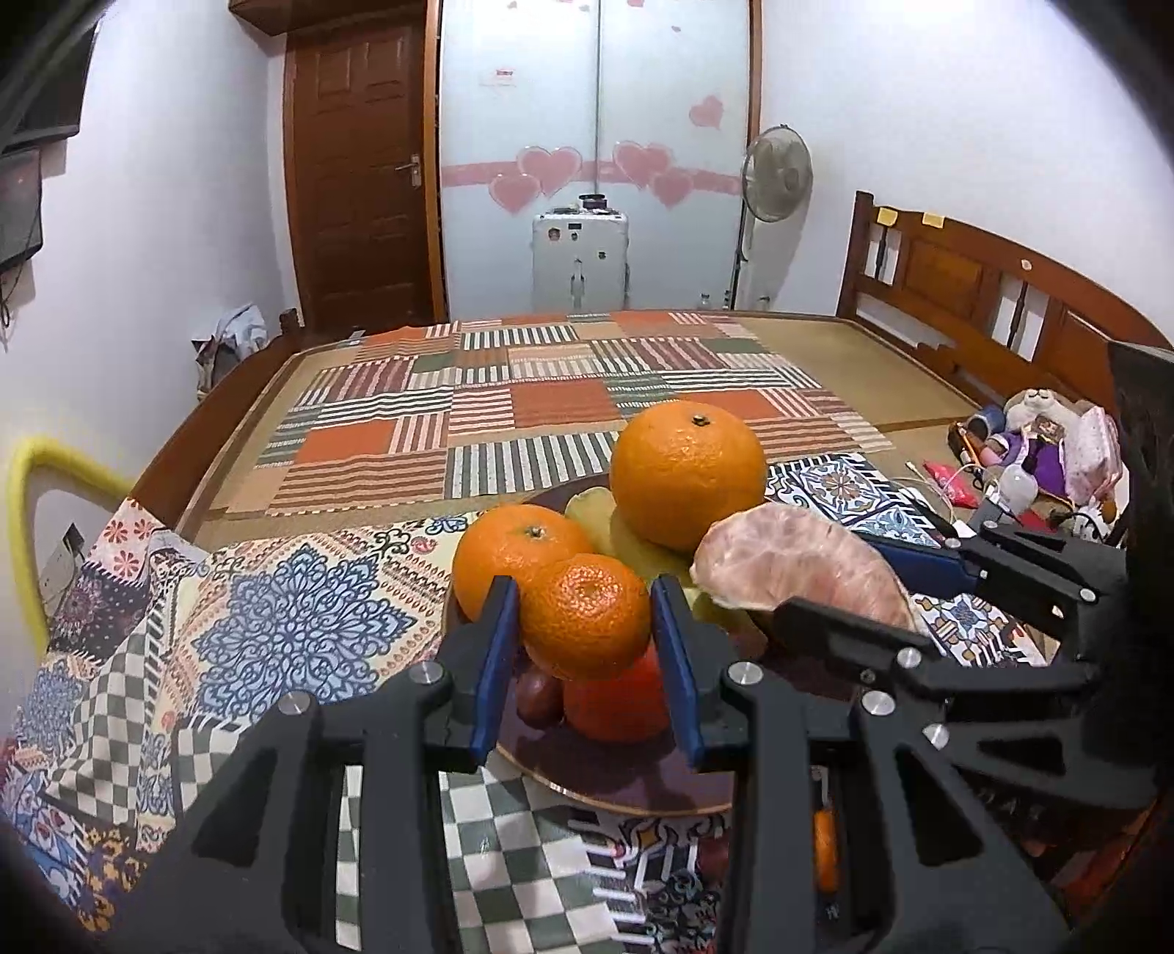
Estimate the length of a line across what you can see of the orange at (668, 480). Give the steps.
True size ≈ 6.4 cm
Edge pixels: (621, 515), (746, 424)
Apparent size = sqrt((746 - 621)^2 + (515 - 424)^2) = 155 px
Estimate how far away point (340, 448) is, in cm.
67.6
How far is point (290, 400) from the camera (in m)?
0.828
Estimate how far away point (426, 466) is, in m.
0.637
